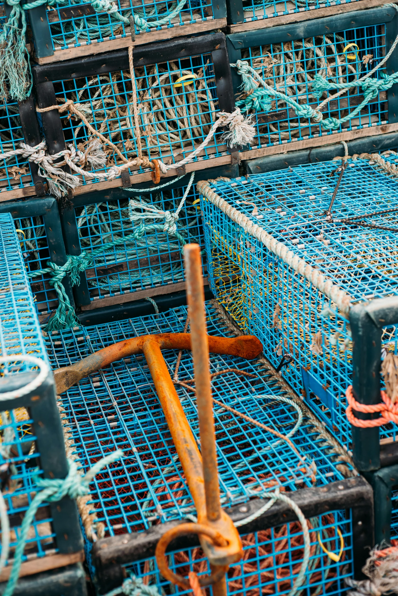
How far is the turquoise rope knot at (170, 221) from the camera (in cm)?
273.6
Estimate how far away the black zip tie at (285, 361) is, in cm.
220.1
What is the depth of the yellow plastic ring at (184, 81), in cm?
260.7
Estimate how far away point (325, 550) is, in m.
1.66
